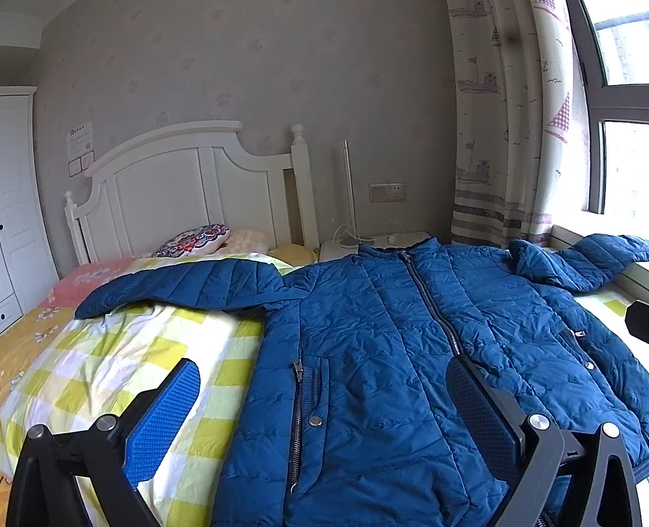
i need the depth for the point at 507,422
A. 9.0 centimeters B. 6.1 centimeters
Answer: B. 6.1 centimeters
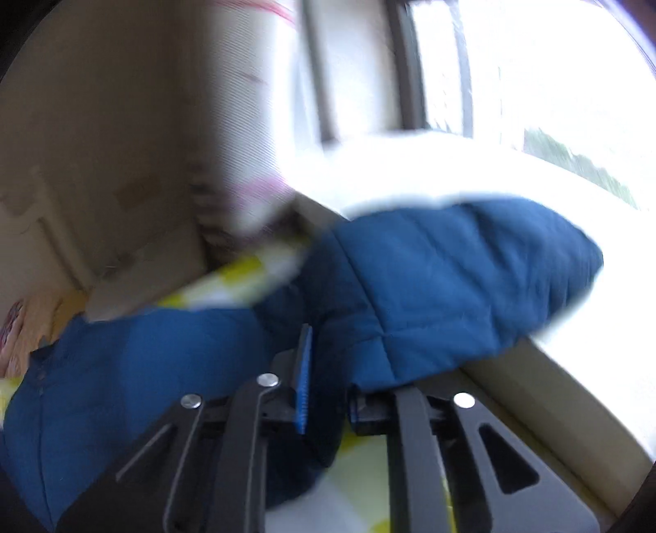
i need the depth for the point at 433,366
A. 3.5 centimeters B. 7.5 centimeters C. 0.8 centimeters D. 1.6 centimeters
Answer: B. 7.5 centimeters
